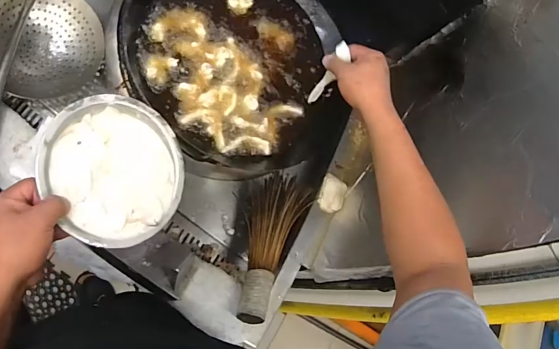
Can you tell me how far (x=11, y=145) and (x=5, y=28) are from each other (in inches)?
9.19

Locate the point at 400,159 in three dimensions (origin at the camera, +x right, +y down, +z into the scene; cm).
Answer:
(14.1, -1.4, 45.1)

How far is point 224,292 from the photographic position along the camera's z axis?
0.651m

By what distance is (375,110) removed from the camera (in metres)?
0.477

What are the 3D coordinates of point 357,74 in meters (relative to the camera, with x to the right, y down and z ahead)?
(0.104, -0.126, 0.504)

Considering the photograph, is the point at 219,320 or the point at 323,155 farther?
the point at 323,155

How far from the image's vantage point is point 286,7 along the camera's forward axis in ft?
2.488

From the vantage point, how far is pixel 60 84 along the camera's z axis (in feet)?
1.949

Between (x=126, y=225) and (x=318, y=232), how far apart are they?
1.475 feet

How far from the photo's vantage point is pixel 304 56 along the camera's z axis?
0.755 m

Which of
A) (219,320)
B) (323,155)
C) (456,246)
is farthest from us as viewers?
(323,155)

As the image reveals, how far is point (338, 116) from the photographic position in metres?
0.809

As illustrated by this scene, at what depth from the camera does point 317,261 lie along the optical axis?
2.475ft

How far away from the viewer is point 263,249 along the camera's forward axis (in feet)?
2.290

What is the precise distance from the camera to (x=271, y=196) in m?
0.742

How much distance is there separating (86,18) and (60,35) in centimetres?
6.0

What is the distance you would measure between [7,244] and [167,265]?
0.323 meters

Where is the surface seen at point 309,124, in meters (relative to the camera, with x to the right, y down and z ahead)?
(0.057, -0.091, 0.747)

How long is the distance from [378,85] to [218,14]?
348mm

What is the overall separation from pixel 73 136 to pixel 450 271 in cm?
42.7

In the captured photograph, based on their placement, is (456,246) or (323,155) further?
(323,155)

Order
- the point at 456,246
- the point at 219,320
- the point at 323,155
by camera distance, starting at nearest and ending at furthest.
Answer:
the point at 456,246, the point at 219,320, the point at 323,155
